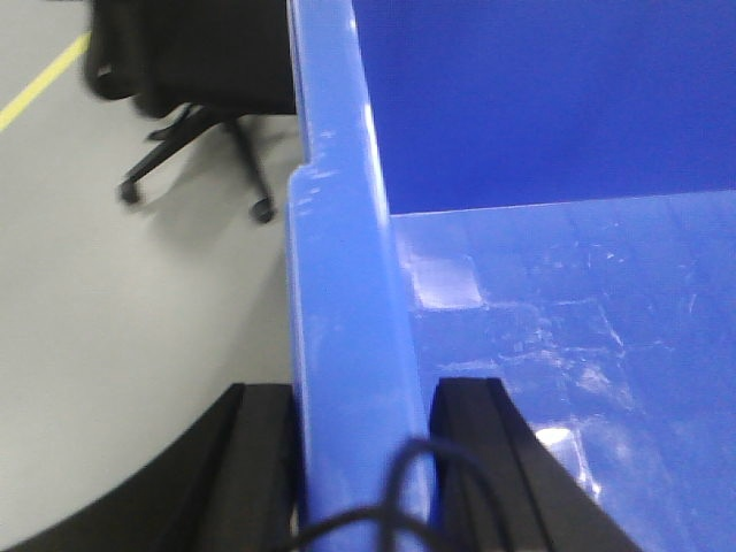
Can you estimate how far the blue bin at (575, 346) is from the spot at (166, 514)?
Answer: I get 24.7 cm.
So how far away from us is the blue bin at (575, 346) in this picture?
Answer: Roughly 27.9 cm.
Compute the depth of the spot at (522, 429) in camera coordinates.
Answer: It's 9.0 cm away.
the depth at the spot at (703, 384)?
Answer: 29.1 cm, roughly.
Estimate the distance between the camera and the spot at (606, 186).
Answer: Around 30.6 cm.
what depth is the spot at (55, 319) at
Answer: It's 137.6 cm away.
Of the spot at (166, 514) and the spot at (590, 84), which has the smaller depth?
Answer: Closer: the spot at (166, 514)
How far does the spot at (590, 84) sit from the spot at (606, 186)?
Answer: ~6.3 cm
